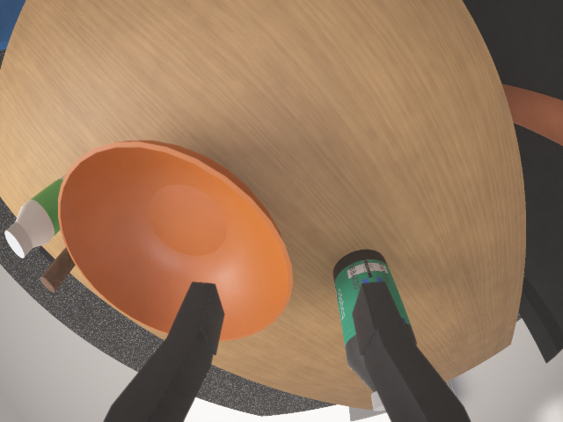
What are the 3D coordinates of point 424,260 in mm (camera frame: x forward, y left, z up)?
(240, -163, -57)

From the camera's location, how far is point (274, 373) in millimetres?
409

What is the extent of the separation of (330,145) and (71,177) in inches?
7.47

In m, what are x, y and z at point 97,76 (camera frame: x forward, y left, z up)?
(0.143, 0.157, 0.114)

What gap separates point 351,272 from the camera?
0.700 ft

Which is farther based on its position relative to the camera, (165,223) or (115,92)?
(165,223)

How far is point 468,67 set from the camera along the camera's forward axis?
0.434 ft

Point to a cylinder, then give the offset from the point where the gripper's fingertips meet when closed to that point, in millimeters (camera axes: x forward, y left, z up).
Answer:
(57, 271), offset (101, 278, -34)

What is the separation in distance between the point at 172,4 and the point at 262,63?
86mm

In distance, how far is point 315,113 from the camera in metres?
0.165

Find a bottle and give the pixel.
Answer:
(36, 221)

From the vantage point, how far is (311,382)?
0.443 meters

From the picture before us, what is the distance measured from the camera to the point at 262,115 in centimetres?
16.7

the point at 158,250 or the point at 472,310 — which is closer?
the point at 158,250

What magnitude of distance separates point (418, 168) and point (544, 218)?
57.5 cm

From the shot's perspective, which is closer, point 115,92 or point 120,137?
point 115,92

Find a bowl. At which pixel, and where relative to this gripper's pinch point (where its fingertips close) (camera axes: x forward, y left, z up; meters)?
(172, 236), offset (0.121, 0.110, 0.015)

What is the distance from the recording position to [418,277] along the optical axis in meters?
0.254

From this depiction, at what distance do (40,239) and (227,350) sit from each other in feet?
1.071

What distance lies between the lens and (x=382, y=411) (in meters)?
1.188
